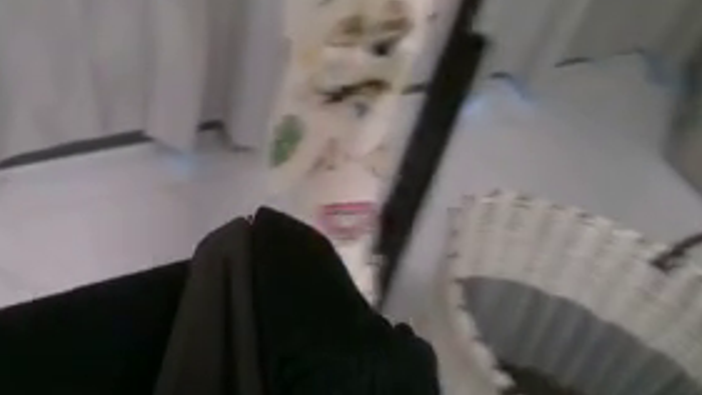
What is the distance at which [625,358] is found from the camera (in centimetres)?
116.3

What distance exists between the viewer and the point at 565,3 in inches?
69.86

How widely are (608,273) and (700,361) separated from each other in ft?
0.50

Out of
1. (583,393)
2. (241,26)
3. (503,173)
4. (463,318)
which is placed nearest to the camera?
(463,318)

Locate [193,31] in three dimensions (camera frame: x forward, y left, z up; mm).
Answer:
(1475, 285, 300)

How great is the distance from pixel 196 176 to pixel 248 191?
0.11m

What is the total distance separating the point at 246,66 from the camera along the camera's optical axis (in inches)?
60.91

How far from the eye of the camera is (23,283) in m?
1.36

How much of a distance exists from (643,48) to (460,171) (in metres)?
0.66

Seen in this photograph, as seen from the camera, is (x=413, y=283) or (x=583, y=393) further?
(x=413, y=283)

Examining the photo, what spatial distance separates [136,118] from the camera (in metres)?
1.61

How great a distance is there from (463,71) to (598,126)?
129.5cm

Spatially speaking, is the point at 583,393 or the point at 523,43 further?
the point at 523,43

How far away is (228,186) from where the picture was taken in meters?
1.61

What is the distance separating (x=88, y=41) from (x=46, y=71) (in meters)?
0.10

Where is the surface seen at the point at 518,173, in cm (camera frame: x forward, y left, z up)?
(180.8, -33.8, 4.5)

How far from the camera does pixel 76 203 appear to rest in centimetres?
150.9

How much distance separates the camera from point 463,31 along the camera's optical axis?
0.73m

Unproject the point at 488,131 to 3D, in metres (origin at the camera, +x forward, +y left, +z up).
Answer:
(1.885, -0.288, 0.139)

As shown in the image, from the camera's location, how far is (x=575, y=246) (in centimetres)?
110.5

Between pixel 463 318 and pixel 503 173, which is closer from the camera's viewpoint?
pixel 463 318

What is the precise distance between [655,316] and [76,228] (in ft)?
3.16

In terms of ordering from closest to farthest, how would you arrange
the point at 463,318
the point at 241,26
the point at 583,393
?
the point at 463,318 → the point at 583,393 → the point at 241,26
